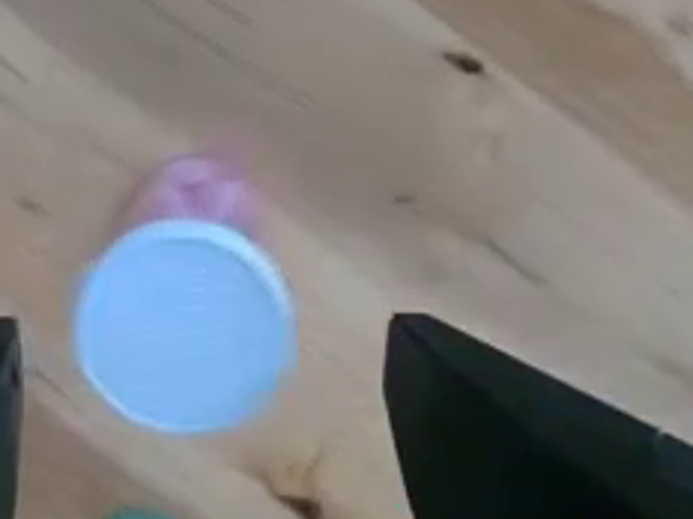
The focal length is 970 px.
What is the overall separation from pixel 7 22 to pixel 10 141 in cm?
2.2

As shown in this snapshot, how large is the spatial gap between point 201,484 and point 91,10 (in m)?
0.097

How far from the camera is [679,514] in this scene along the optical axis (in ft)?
0.230

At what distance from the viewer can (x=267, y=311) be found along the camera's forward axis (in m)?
0.119

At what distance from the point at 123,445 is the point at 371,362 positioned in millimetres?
52

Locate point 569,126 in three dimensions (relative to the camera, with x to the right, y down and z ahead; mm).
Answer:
(38, -24, 181)

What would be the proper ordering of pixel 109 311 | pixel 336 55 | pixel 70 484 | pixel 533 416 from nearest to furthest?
pixel 533 416, pixel 109 311, pixel 336 55, pixel 70 484

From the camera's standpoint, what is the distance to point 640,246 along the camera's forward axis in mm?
189

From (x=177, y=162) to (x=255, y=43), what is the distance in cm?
2.6

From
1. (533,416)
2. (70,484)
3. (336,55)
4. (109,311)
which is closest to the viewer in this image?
(533,416)

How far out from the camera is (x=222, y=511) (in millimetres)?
200

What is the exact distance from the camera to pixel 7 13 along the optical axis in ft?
0.543

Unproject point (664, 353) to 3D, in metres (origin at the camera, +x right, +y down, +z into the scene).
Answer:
(0.056, 0.017, 0.196)

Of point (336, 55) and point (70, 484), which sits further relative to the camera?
point (70, 484)

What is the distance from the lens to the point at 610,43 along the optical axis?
17.8cm

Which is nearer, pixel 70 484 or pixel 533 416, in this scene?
pixel 533 416

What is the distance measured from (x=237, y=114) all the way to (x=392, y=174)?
30 mm

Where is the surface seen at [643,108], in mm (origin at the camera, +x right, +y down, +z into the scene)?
(50, -27, 182)

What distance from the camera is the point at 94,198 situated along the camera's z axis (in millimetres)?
178

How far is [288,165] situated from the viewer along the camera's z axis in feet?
0.582

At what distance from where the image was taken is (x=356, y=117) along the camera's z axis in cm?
17.6

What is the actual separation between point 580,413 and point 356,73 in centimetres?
10.0

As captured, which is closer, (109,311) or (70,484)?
(109,311)
